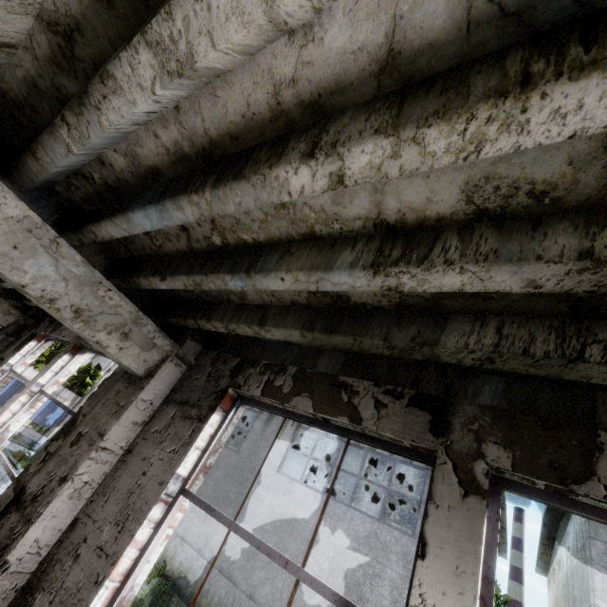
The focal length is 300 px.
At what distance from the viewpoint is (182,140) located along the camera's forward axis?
1489 millimetres

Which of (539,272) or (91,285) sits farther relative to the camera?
(91,285)

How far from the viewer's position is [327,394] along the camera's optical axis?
2.22m

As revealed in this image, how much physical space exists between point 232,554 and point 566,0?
1468cm

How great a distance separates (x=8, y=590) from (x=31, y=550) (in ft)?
0.77

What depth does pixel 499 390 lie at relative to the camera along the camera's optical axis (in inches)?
67.6

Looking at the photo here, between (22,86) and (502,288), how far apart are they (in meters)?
2.66

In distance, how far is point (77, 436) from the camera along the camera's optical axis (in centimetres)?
273

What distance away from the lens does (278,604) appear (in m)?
9.52

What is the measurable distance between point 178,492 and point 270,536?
36.6ft

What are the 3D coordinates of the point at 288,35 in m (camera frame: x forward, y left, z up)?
(0.97, 0.05, 0.86)

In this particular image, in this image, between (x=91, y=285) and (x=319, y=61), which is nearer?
(x=319, y=61)

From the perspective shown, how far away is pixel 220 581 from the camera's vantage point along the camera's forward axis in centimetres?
1064

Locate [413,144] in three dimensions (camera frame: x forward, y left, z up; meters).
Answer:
(0.89, -0.33, 0.47)

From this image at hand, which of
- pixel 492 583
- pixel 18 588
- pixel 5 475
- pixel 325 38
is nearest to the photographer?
pixel 325 38

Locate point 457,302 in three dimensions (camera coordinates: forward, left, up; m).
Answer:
(1.48, -0.75, 0.01)

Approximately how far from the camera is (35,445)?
20719 mm

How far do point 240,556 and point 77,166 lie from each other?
44.1 feet

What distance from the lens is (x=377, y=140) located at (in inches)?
36.7

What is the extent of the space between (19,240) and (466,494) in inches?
125

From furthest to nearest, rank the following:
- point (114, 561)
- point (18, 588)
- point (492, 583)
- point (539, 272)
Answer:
point (18, 588) → point (114, 561) → point (492, 583) → point (539, 272)

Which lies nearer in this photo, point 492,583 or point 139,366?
point 492,583

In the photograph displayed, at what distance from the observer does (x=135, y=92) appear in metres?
1.20
